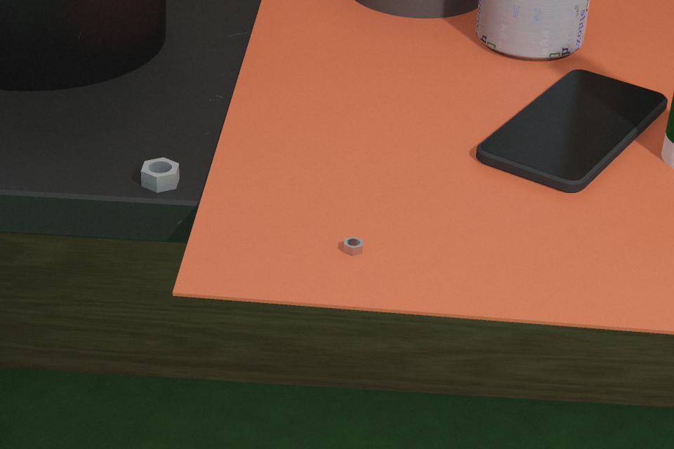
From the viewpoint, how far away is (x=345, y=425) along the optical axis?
1.607 metres

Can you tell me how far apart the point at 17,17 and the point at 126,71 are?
0.272 ft

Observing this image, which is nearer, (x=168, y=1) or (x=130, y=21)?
(x=130, y=21)

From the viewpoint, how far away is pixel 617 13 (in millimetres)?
958

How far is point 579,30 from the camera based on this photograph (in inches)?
34.73

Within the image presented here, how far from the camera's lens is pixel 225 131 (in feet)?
2.566

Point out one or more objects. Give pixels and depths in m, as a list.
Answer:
- nut (160, 175): 0.720 m

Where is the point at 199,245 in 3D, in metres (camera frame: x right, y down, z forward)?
(-0.071, 0.011, 0.678)

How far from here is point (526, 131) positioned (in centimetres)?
78.1

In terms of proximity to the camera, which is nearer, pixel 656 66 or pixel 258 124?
pixel 258 124

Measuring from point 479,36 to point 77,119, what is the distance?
28.2 centimetres

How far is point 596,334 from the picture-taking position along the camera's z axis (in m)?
1.608

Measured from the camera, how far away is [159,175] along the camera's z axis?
2.362 ft

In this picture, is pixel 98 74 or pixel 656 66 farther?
pixel 656 66

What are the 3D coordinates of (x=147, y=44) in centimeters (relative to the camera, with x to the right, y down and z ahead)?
(-12.3, -11.7, 85.4)

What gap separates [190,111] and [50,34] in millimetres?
97

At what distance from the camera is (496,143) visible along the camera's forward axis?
2.517 feet

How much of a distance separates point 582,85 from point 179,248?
812 mm
